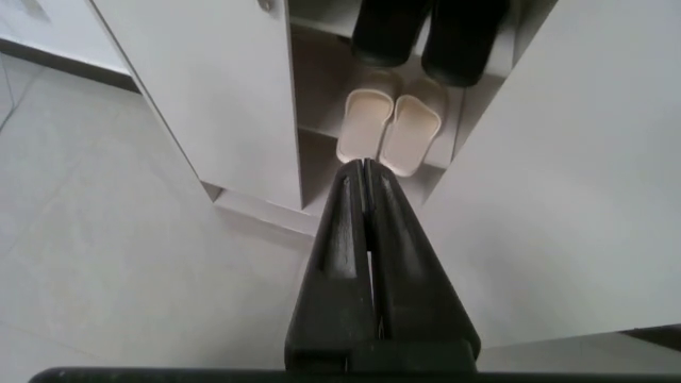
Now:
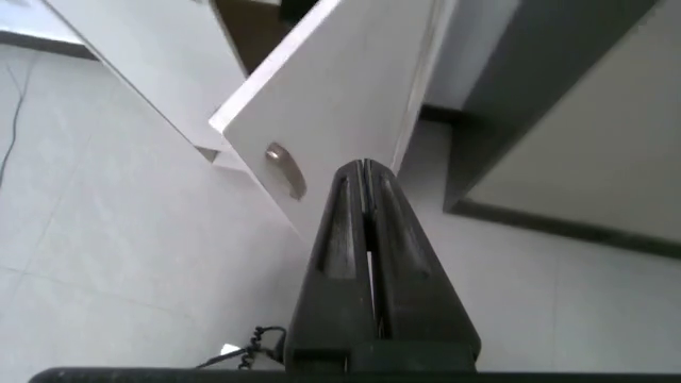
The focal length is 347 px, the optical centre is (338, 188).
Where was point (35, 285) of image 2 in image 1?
out of view
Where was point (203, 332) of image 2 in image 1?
out of view
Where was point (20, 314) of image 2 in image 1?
out of view
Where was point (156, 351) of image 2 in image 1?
out of view
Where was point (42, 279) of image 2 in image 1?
out of view
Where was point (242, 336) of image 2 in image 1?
out of view
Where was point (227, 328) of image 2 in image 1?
out of view
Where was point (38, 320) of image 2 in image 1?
out of view
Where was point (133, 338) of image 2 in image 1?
out of view
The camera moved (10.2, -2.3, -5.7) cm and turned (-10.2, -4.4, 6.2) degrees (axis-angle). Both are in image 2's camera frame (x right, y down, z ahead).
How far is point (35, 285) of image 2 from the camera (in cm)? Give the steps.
Match in image 1: out of view, so can't triangulate
Depth by eye ≈ 102.3 cm
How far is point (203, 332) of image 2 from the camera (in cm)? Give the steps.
Match in image 1: out of view, so can't triangulate
Depth by eye ≈ 96.9 cm
